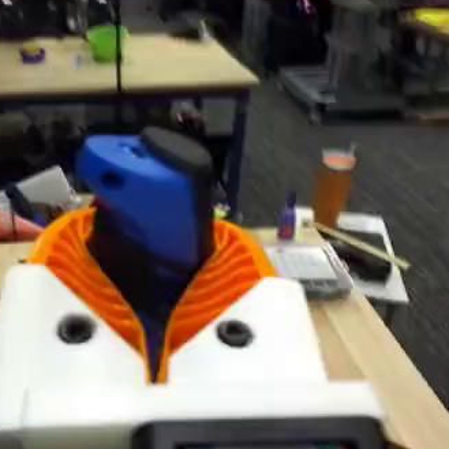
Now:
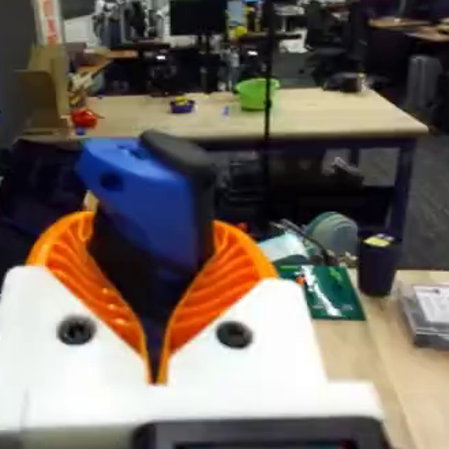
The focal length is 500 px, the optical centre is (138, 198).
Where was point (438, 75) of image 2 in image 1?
[268, 18]
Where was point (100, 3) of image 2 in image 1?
out of view
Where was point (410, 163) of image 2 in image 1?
[245, 112]
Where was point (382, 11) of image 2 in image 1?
out of view
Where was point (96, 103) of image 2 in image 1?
out of view
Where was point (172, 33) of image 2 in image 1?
out of view
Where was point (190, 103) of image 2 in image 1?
[41, 52]
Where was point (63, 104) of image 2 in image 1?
out of view
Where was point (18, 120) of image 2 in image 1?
out of view
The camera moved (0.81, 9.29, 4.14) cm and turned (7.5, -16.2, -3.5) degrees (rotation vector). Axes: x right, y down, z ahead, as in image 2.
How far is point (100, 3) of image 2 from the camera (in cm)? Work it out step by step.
Match in image 1: out of view, so can't triangulate
Depth ≈ 583.4 cm
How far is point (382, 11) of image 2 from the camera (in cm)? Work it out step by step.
Match in image 1: out of view, so can't triangulate
Depth ≈ 654.4 cm
